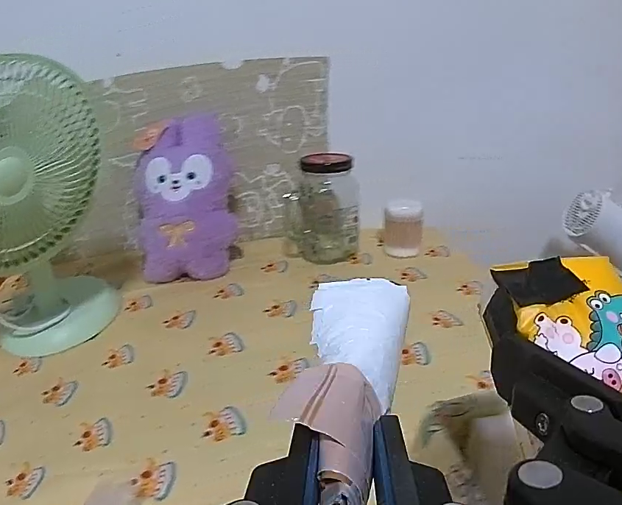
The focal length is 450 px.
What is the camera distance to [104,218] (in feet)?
2.110

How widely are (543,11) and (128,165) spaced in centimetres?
72.4

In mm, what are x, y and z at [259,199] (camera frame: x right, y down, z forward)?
(-78, -82, 685)

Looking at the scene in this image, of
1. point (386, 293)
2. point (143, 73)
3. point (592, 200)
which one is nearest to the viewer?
point (386, 293)

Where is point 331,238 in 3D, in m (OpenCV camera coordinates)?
(0.027, -0.019, 0.607)

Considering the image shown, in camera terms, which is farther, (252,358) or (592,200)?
(592,200)

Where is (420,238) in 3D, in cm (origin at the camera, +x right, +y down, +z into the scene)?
(15.6, -2.2, 63.6)

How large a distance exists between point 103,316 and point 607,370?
0.517 m

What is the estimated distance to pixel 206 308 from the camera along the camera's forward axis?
521mm

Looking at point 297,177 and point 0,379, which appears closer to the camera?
point 0,379

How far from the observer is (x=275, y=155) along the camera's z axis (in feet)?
2.180

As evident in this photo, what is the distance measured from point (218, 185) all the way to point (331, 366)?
498mm

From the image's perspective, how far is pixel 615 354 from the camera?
0.347 ft

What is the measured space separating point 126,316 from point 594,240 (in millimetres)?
694

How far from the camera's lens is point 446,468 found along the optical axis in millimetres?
184

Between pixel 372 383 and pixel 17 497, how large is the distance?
32.6 cm

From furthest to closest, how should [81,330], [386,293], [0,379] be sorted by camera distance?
[81,330], [0,379], [386,293]

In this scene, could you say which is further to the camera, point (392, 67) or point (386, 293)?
point (392, 67)

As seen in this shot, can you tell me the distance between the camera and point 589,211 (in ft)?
2.075

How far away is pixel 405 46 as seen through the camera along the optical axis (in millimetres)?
633

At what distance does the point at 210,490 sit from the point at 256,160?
0.486 metres

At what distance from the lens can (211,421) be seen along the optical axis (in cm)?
34.7

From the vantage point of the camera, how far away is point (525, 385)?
96 millimetres
